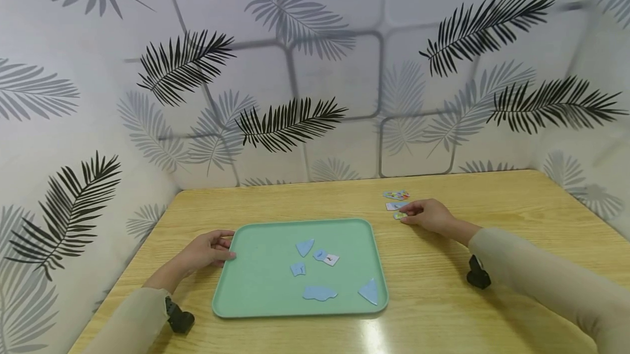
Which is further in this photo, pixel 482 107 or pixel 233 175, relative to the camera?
pixel 233 175

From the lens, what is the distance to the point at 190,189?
75.6 cm

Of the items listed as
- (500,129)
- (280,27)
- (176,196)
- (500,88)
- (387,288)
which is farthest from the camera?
(176,196)

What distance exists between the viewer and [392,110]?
1.989 feet

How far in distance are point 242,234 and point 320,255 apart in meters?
0.185

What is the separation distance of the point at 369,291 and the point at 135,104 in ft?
2.165

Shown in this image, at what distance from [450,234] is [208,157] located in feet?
1.954

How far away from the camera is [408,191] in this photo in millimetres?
665

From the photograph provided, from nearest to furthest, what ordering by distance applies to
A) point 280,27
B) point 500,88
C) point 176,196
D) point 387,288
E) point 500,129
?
point 387,288 → point 280,27 → point 500,88 → point 500,129 → point 176,196

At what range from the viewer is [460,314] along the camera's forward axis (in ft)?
1.356

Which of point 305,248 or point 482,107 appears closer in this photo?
point 305,248

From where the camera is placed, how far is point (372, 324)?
41.3cm

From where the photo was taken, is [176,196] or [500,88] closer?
[500,88]

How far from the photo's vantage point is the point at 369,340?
1.292ft

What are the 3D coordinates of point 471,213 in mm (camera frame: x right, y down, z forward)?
(348, 90, 580)

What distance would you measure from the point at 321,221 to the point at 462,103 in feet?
1.453

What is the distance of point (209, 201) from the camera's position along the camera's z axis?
2.322 ft

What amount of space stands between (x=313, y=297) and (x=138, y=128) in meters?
0.569

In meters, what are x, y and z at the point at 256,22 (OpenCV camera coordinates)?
(-0.113, -0.329, 0.496)

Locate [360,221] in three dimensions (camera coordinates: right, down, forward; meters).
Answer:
(0.102, 0.111, 0.584)

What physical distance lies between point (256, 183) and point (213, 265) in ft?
0.920

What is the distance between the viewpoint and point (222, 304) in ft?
1.486

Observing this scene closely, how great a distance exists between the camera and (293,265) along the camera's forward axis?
50.7 centimetres
